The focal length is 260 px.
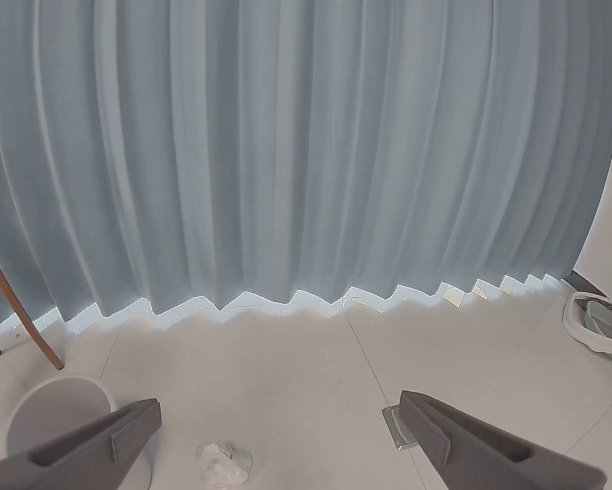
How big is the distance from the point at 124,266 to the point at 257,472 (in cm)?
74.1

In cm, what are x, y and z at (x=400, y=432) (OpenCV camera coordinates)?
(23.5, 43.3, 50.8)

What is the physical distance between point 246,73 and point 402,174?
521mm

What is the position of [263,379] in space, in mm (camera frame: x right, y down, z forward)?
(-110, 358, 637)

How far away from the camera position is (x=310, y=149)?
2.315 feet

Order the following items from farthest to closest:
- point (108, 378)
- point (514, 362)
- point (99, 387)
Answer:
point (514, 362), point (108, 378), point (99, 387)

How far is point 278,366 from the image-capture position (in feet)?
2.224

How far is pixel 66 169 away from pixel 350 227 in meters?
0.835

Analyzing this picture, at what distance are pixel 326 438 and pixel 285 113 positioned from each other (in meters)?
0.777

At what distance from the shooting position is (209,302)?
89.6cm

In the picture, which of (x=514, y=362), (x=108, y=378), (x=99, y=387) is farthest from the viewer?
(x=514, y=362)

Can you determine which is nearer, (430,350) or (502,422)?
(502,422)

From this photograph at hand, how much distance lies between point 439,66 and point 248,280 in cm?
88.9

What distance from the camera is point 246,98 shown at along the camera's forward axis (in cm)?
63.7

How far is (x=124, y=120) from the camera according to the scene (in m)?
0.525

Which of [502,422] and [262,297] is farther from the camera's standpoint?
[262,297]

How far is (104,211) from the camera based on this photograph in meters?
0.657

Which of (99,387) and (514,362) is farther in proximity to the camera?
(514,362)

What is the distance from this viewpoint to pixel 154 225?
68.3 centimetres

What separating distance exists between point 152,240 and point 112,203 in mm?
181

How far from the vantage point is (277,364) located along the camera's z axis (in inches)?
27.04

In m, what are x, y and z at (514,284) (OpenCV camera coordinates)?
(1.030, 0.167, 1.091)

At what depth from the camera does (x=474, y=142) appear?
0.737m
